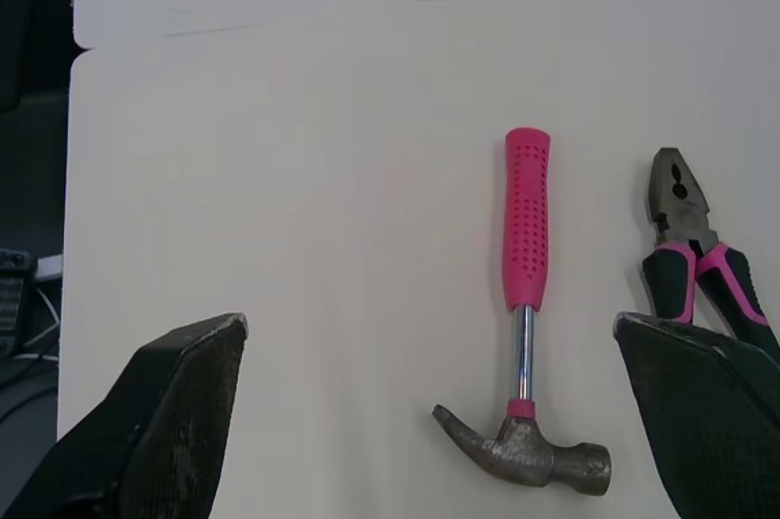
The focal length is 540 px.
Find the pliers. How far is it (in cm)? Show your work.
Pixel: (690, 256)
Endpoints: (649, 289), (742, 254)
Apparent size = √((742 - 649)² + (289 - 254)²) = 99 px
True size ≈ 4.7 cm
Depth = focal length · true size / apparent size = 540 · 4.7 / 99 = 25.6 cm
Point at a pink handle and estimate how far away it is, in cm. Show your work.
Pixel: (527, 147)
Endpoints: (505, 219), (546, 219)
Apparent size = 546 - 505 = 41 px
True size ≈ 2.0 cm
Depth = focal length · true size / apparent size = 540 · 2.0 / 41 = 26.3 cm
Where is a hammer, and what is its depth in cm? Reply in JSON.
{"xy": [518, 457], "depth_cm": 21.2}
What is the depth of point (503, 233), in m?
0.270
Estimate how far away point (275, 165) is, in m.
0.292
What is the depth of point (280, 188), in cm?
28.6
